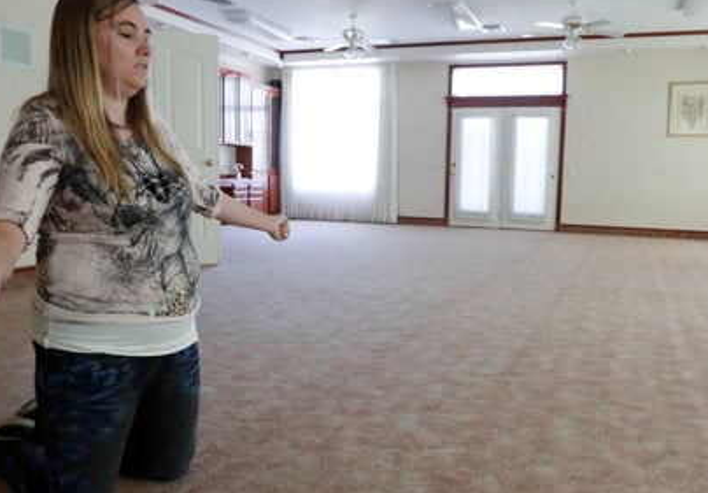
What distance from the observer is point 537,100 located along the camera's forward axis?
9785 mm

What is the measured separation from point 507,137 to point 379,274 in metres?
5.91

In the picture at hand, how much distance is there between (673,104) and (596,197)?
172cm

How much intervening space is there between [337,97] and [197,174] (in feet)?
32.0

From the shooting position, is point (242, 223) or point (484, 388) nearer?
point (242, 223)

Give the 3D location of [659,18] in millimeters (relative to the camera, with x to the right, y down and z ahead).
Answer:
(3970, -2949, 7825)

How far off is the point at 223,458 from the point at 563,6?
7.29 metres

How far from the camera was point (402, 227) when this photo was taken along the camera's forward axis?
1007 centimetres

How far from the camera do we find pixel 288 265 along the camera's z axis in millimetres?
5427

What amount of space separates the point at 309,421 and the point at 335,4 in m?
6.83

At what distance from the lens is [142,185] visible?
4.40 ft

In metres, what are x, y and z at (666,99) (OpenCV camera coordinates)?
(4.66, -2.19, 8.97)

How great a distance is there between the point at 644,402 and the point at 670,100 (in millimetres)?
8194

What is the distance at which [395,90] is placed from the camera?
418 inches

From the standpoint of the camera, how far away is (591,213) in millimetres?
9567

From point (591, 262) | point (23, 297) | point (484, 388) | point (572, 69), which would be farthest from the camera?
point (572, 69)

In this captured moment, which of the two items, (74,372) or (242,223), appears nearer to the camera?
(74,372)

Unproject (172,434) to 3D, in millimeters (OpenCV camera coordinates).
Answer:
(-437, 456, 1526)

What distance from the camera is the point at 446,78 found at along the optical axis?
10.4m

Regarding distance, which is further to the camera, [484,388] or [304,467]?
[484,388]

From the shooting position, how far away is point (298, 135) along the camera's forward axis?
1129cm

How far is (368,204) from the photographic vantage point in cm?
1092

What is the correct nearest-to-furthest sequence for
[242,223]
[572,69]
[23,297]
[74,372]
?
1. [74,372]
2. [242,223]
3. [23,297]
4. [572,69]
